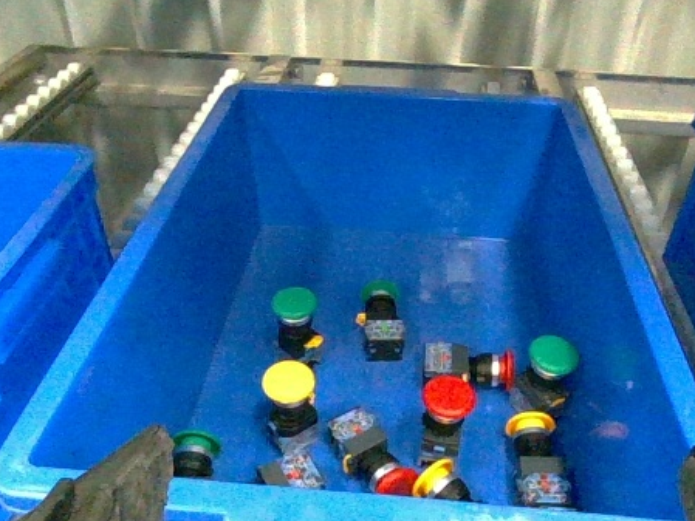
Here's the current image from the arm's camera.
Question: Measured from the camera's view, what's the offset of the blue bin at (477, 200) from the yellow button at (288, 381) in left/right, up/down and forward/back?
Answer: right: 0.185 m, then up: 0.180 m, then forward: 0.221 m

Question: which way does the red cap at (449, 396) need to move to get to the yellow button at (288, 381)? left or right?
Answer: left

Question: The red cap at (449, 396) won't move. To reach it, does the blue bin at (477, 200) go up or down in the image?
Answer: down

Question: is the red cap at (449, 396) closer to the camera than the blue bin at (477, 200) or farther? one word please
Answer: closer

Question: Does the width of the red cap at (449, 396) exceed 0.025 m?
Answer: yes

